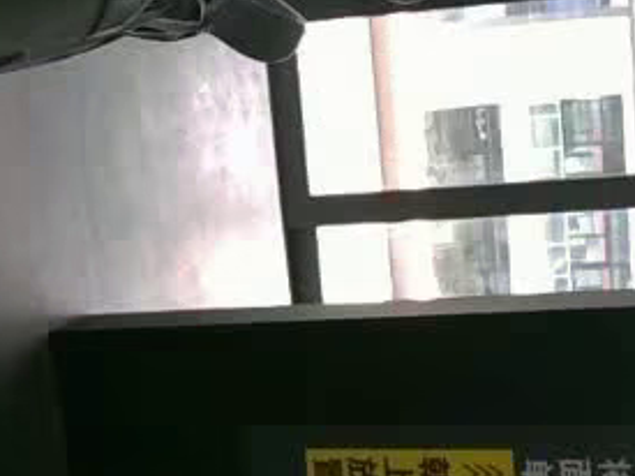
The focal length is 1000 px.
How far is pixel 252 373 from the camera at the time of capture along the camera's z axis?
16.83 inches

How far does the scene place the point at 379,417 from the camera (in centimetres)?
41.3

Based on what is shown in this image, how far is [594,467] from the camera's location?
391 mm

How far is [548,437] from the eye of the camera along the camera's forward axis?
1.293 ft
